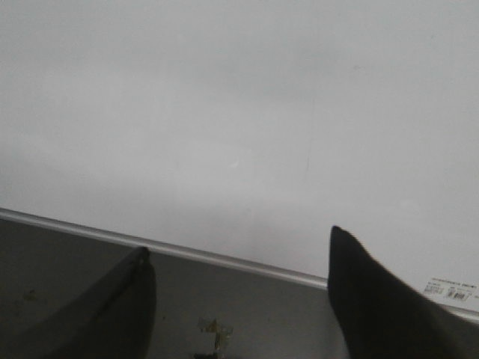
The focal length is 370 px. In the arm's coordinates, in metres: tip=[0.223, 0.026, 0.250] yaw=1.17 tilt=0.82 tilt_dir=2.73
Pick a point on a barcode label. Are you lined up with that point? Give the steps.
Barcode label: pixel (450, 290)
Spot straight below the gripper: (243, 344)
Offset right in the picture ≈ 0.225 m
Offset up in the picture ≈ 0.037 m
Picture right, in the arm's axes = (cos(yaw), sin(yaw)) = (cos(1.17), sin(1.17)) = (0.390, 0.921)
Picture up, in the arm's axes = (-sin(yaw), cos(yaw)) = (-0.921, 0.390)
Move = offset right × picture right + offset up × picture up = 0.225 × (0.390, 0.921) + 0.037 × (-0.921, 0.390) = (0.054, 0.222) m
Target = tip + move = (0.223, 0.026) + (0.054, 0.222) = (0.277, 0.248) m
Length of the move = √(0.054² + 0.222²) = 0.228 m
Lined up (within 0.02 m)? 0.228 ≥ 0.02, so no
